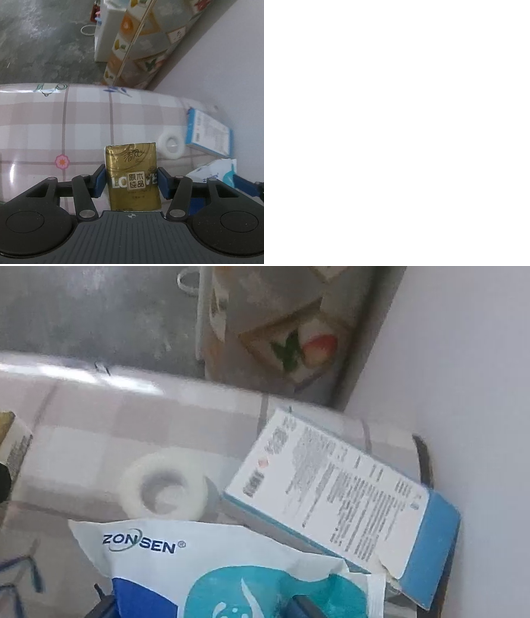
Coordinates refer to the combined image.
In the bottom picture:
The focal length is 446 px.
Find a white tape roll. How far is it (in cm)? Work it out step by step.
Position in the image: (164, 490)
Endpoints: (119, 482), (207, 486)
Size in pixels = √((207 − 119)² + (486 − 482)²) = 88 px
Real size ≈ 5.2 cm
Depth = focal length × real size ÷ size in pixels = 446 × 5.2 ÷ 88 = 26.4 cm
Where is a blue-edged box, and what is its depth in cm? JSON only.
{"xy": [333, 484], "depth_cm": 23.9}
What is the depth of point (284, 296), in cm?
44.4
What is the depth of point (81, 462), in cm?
26.5
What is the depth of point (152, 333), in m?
0.949
